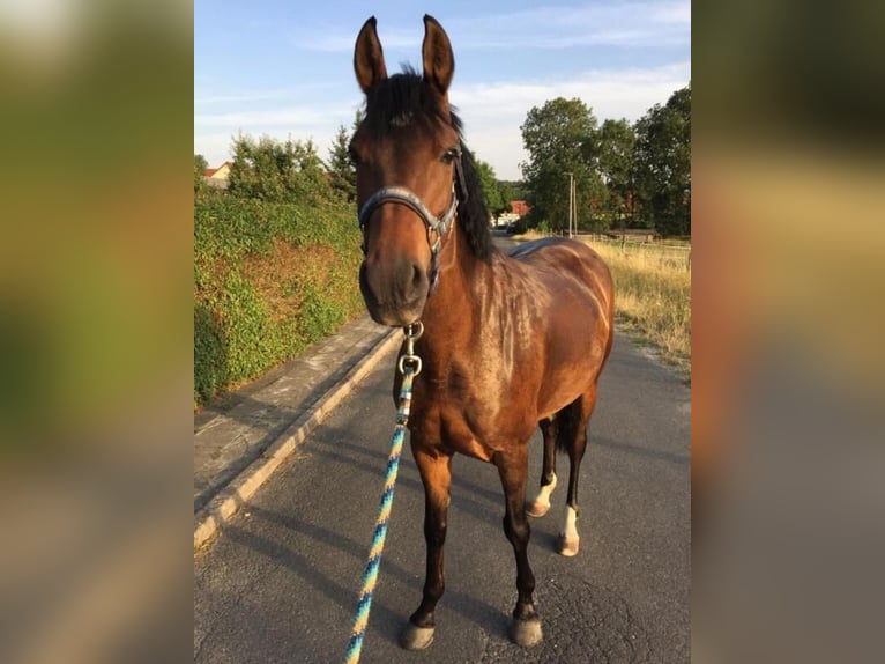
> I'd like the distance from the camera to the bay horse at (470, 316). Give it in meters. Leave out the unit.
1.79
